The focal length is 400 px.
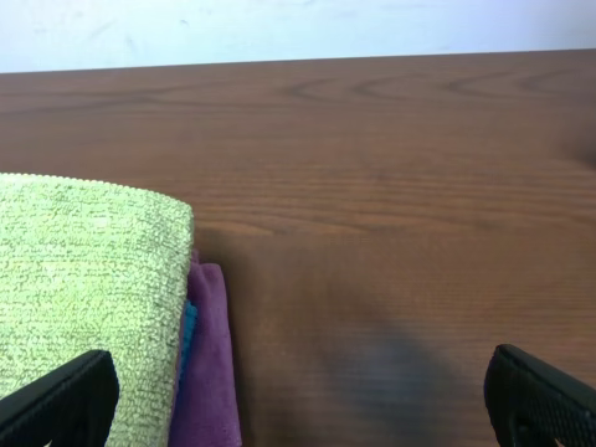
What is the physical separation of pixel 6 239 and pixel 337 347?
0.184 meters

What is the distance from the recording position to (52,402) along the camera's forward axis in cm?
7.3

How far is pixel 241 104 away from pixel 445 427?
1.323 feet

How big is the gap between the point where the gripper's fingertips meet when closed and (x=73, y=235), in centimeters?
13.2

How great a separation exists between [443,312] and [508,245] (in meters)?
0.086

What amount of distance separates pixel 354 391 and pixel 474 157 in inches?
10.44

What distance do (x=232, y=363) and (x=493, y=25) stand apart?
581 millimetres

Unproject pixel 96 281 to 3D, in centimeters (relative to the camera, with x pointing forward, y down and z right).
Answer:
(17.2, 2.5, -8.7)

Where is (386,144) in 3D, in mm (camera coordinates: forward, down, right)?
(411, -80, 90)

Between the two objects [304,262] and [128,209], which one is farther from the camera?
[304,262]

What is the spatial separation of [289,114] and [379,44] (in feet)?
0.739

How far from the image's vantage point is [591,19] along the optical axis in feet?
1.831

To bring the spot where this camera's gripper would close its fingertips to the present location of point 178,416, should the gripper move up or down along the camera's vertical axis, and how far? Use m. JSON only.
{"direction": "down", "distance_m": 0.062}

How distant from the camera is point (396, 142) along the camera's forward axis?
41.4cm

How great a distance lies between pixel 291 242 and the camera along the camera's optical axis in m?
0.317

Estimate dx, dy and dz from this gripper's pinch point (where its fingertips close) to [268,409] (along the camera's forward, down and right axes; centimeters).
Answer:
(12.9, 7.0, -1.5)

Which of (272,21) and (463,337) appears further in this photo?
(272,21)

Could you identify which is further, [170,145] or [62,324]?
[170,145]

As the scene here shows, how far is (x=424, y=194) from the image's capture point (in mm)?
353

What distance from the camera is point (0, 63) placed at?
62.9 cm

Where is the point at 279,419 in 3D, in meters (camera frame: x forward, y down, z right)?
(0.220, 0.108, -0.010)

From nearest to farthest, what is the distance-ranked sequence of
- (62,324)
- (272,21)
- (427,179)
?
(62,324)
(427,179)
(272,21)

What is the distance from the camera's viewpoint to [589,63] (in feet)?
1.735

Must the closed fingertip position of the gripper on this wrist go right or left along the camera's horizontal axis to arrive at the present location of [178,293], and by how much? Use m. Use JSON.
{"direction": "left", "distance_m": 0.053}

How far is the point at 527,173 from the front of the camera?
368 millimetres

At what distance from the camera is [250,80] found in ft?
1.773

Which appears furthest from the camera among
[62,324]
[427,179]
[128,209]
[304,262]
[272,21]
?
[272,21]
